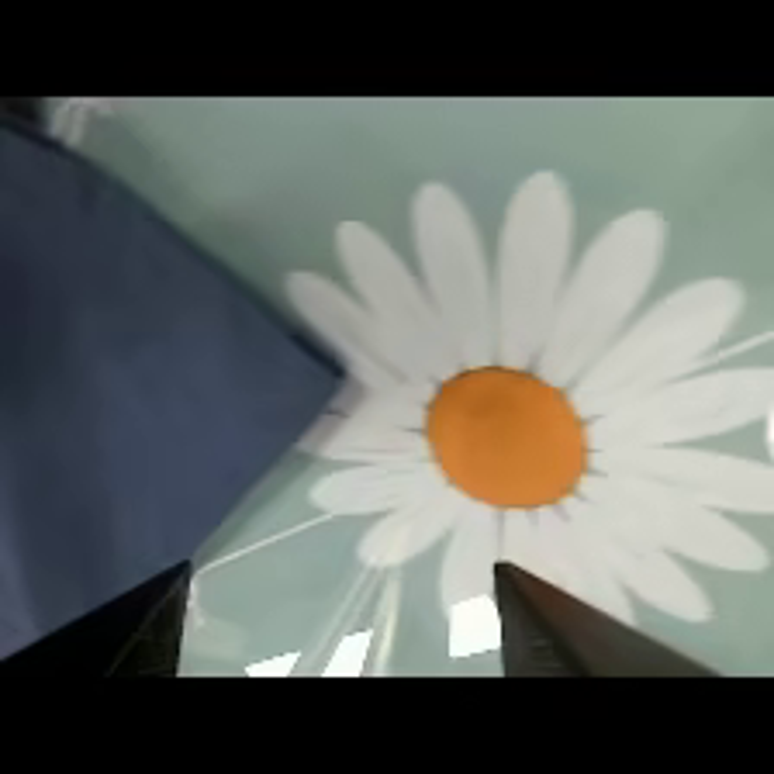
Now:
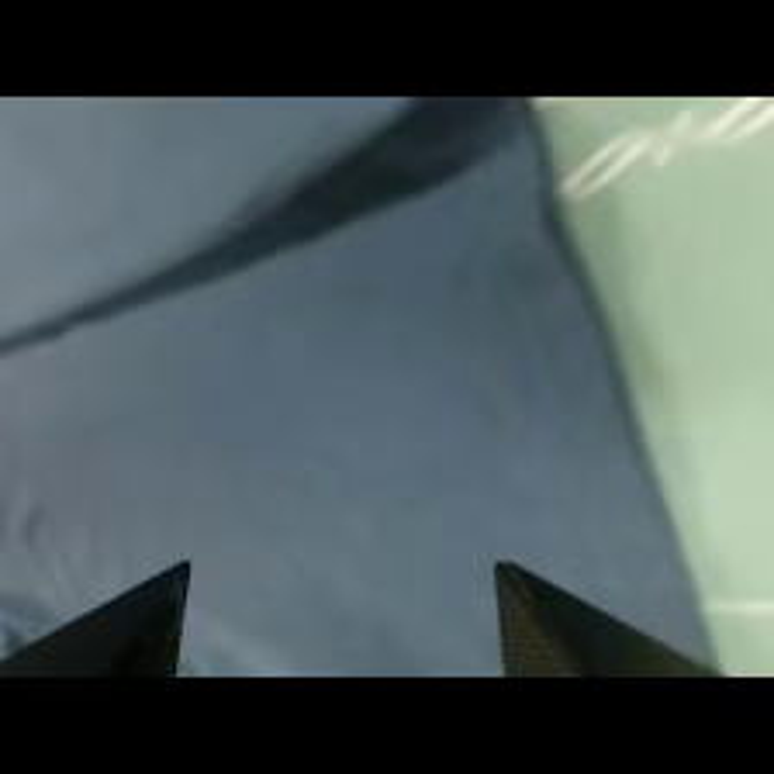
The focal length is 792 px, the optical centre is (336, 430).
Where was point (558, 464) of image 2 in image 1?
[146, 471]
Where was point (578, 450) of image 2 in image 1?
[152, 456]
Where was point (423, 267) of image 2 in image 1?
out of view
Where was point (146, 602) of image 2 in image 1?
on the gripper
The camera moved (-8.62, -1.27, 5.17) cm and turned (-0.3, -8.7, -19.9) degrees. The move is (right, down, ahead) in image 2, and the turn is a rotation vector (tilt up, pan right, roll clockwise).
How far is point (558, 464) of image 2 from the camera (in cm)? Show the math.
Match in image 1: (146, 471)
Lens distortion: small
With the camera's turn undone = (146, 471) rotated by (0.3, 8.7, 19.9) degrees = (266, 421)
Parallax in x = 266 − 558 = -292 px
Pixels from centre = 266 − 336 = -70 px
Depth = (focal length × move right − pixels from centre × move ahead) / parallax = (792 × (-8.62) − (-70) × 5.17) / (-292) = (-6827.04 − (-361.9)) / (-292) = -6465.14 / (-292) = 22.1 cm
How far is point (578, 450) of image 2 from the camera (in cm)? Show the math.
Match in image 1: (152, 456)
Lens distortion: small
With the camera's turn undone = (152, 456) rotated by (0.3, 8.7, 19.9) degrees = (276, 409)
Parallax in x = 276 − 578 = -302 px
Pixels from centre = 276 − 336 = -60 px
Depth = (focal length × move right − pixels from centre × move ahead) / parallax = (792 × (-8.62) − (-60) × 5.17) / (-302) = (-6827.04 − (-310.2)) / (-302) = -6516.84 / (-302) = 21.6 cm
